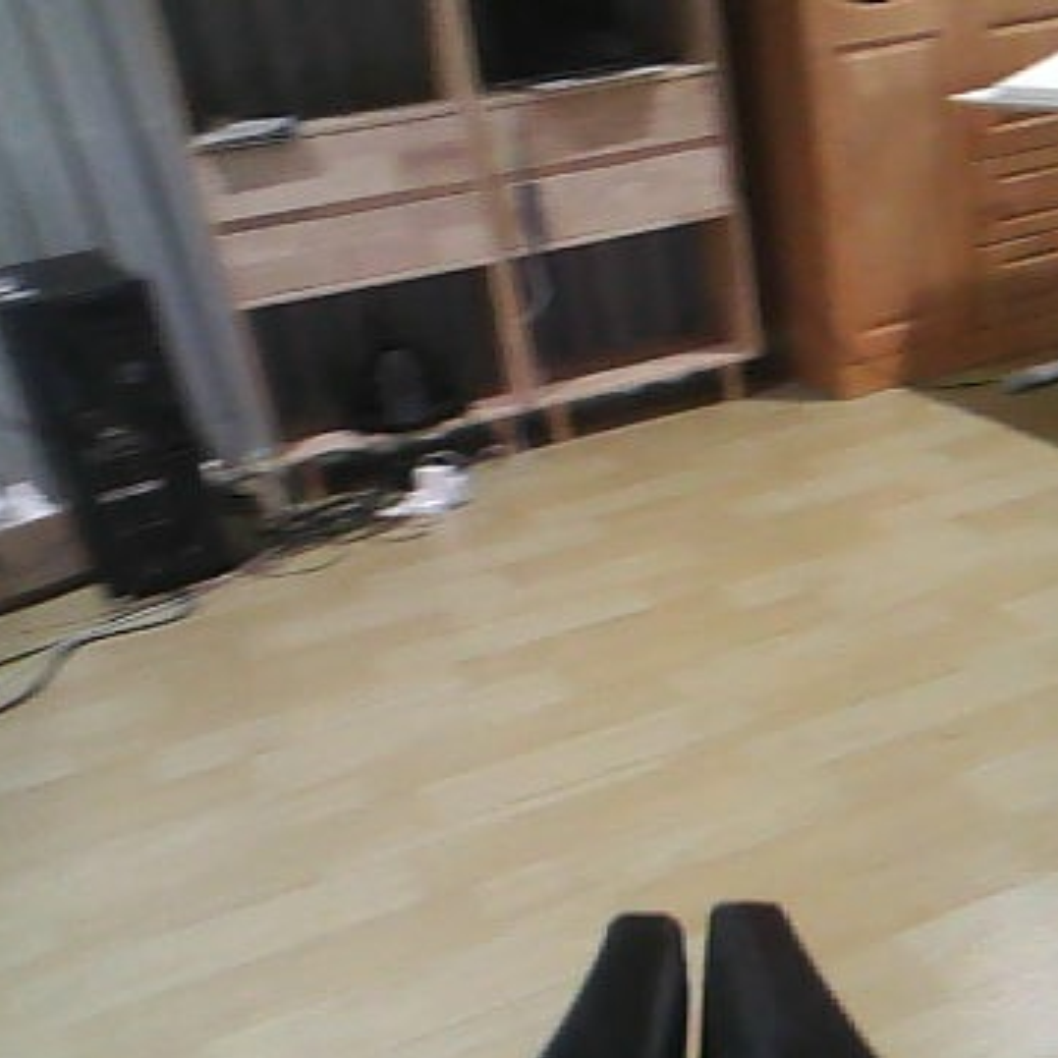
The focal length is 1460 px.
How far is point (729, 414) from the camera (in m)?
3.527
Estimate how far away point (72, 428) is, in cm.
270.7
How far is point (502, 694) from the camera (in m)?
2.303
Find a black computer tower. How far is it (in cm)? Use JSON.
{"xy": [75, 316], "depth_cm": 264.4}
